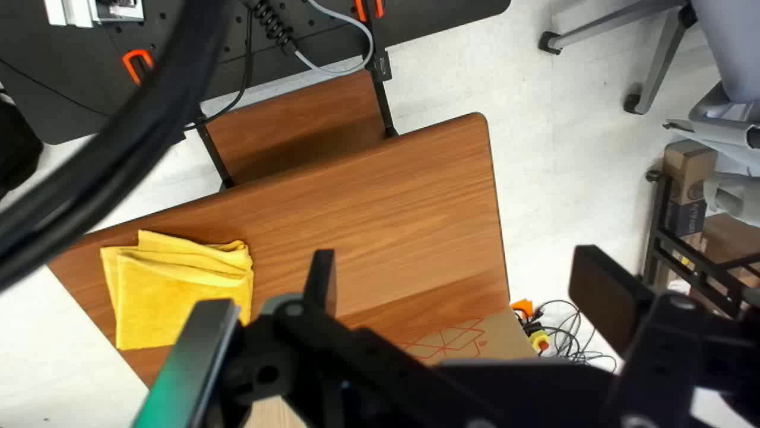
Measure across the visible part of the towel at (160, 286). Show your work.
Real span ≈ 18.5 cm
Endpoints: (109, 295), (253, 271)
Apparent span = √((253 − 109)² + (295 − 271)²) = 146 px
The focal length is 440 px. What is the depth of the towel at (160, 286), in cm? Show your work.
Depth = focal length × real span ÷ apparent span = 440 × 18.5 ÷ 146 = 55.8 cm
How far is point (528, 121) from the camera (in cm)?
140.1
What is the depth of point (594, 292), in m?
0.15
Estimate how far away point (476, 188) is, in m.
0.60
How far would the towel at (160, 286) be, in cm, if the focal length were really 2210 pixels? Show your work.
Depth = focal length × real span ÷ apparent span = 2210 × 18.5 ÷ 146 = 280.0 cm
